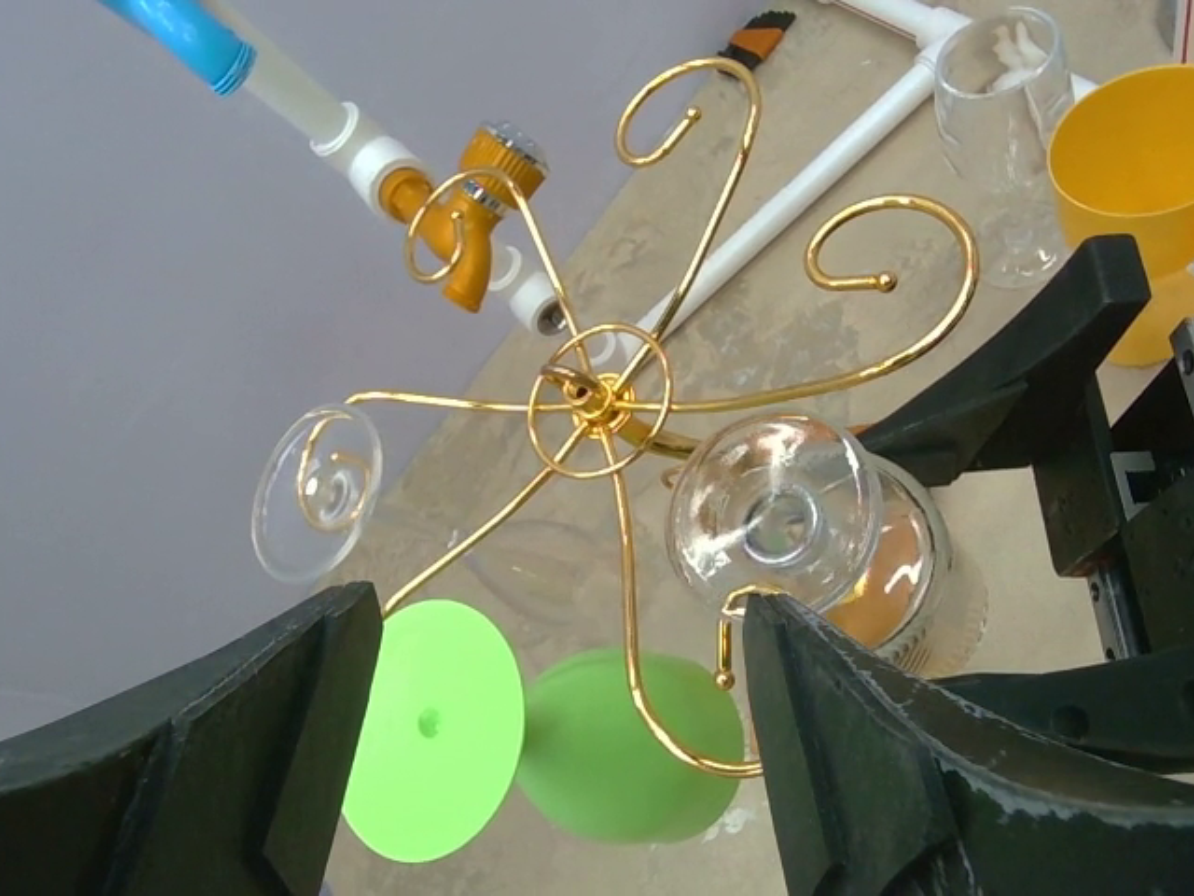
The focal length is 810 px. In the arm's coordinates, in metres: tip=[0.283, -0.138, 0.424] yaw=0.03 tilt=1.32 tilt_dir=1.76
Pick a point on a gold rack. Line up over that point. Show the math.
Gold rack: pixel (612, 415)
Spot straight below the gripper: (937, 750)
Gap right in the image: about -0.041 m
Gap up in the image: about 0.088 m
Image right, in the arm's axes = (cos(yaw), sin(yaw)) = (cos(0.03), sin(0.03)) = (1.000, 0.030)
Image up, in the arm's axes = (-sin(yaw), cos(yaw)) = (-0.030, 1.000)
Move = gap right * image right + gap up * image up = -0.041 * (1.000, 0.030) + 0.088 * (-0.030, 1.000) = (-0.044, 0.087) m
New position = tip + move = (0.283, -0.138) + (-0.044, 0.087) = (0.239, -0.051) m
Distance to move = sqrt((-0.044)^2 + 0.087^2) = 0.097 m
Already lined up (within 0.02 m)? 0.097 >= 0.02, so no
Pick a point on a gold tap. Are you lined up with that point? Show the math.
Gold tap: pixel (469, 213)
Spot straight below the gripper: (937, 750)
Gap right in the image: about -0.125 m
Gap up in the image: about 0.224 m
Image right, in the arm's axes = (cos(yaw), sin(yaw)) = (cos(0.03), sin(0.03)) = (1.000, 0.030)
Image up, in the arm's axes = (-sin(yaw), cos(yaw)) = (-0.030, 1.000)
Move = gap right * image right + gap up * image up = -0.125 * (1.000, 0.030) + 0.224 * (-0.030, 1.000) = (-0.132, 0.220) m
New position = tip + move = (0.283, -0.138) + (-0.132, 0.220) = (0.151, 0.082) m
Distance to move = sqrt((-0.132)^2 + 0.220^2) = 0.257 m
Lined up (within 0.02 m)? 0.257 >= 0.02, so no
